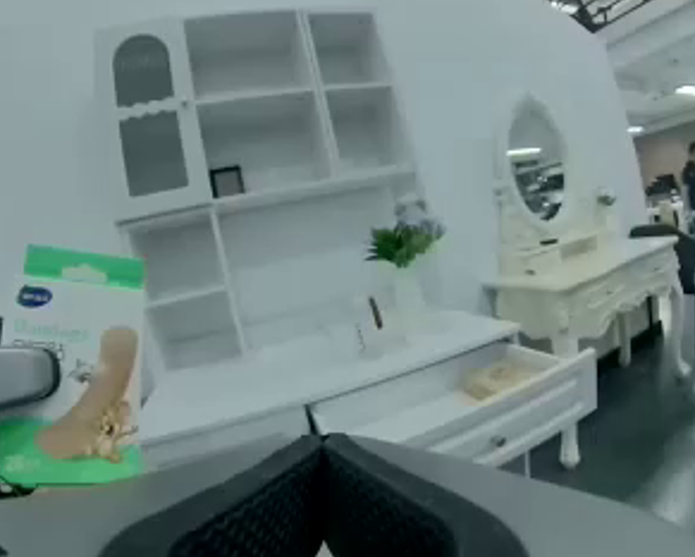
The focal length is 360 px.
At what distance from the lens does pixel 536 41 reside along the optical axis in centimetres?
167.2

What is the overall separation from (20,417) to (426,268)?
1354 millimetres

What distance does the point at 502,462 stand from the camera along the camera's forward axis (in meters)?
0.644

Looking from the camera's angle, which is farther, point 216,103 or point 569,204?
point 569,204

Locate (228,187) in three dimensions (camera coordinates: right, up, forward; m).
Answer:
(-0.430, 0.325, 1.238)

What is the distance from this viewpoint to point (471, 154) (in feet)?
5.068

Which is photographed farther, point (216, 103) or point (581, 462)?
point (581, 462)

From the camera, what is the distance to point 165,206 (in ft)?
3.199

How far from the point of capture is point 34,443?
129 mm

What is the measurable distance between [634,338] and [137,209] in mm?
2737

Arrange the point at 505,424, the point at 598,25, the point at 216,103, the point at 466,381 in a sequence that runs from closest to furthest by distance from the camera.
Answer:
the point at 505,424, the point at 466,381, the point at 216,103, the point at 598,25

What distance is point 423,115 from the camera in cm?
145.4

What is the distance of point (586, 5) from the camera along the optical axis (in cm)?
330.9

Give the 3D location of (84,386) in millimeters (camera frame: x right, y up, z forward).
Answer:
(-127, -54, 150)

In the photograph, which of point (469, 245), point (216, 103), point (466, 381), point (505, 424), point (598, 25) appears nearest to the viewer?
point (505, 424)

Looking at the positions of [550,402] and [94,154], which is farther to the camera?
[94,154]

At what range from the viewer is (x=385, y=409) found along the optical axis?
33.87 inches

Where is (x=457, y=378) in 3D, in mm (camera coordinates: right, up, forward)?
(287, -264, 918)

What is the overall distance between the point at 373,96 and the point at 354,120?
145 millimetres

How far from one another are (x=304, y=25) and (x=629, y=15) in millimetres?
4265

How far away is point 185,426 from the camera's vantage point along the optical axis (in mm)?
715

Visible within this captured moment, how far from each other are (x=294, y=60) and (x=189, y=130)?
51.2 cm

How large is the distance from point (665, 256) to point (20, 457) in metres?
2.145
